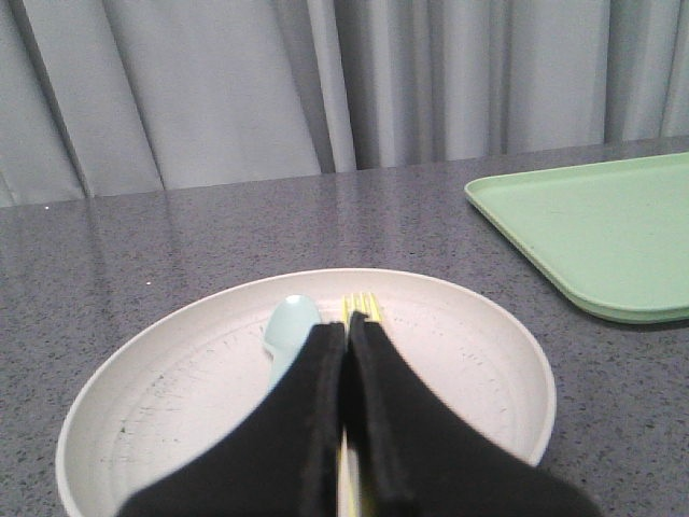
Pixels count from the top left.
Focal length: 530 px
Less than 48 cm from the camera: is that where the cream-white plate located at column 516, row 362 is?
yes
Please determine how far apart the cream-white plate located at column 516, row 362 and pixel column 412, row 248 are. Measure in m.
approximately 0.181 m
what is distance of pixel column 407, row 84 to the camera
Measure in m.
approximately 0.626 m
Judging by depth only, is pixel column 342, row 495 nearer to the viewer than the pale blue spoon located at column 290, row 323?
yes
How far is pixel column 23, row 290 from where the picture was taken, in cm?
approximately 41.0 cm
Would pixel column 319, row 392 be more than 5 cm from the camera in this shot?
yes
